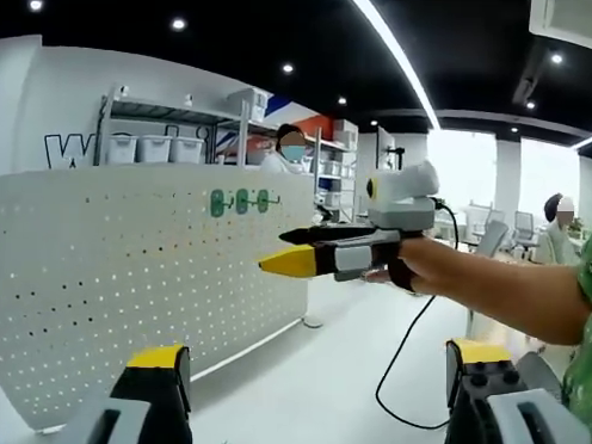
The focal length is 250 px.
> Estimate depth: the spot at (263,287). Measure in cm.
Somewhere near 50.1 centimetres.
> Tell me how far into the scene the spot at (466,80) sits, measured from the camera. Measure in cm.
277.0 centimetres.
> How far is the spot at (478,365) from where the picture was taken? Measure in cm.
About 6.6 centimetres.
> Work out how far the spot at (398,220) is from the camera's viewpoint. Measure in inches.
Its depth is about 9.2 inches.
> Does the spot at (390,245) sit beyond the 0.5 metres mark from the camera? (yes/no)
no
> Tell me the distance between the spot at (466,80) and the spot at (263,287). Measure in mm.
That's roughly 4191 millimetres.
